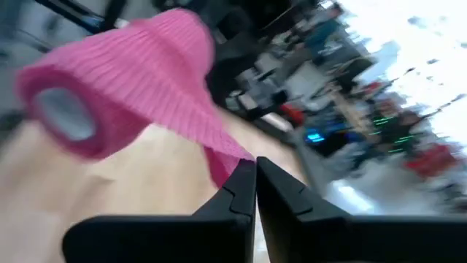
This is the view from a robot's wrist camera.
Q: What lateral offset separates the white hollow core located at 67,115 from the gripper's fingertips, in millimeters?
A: Probably 78 mm left.
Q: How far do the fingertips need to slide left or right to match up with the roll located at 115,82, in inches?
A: 2.2 in left.
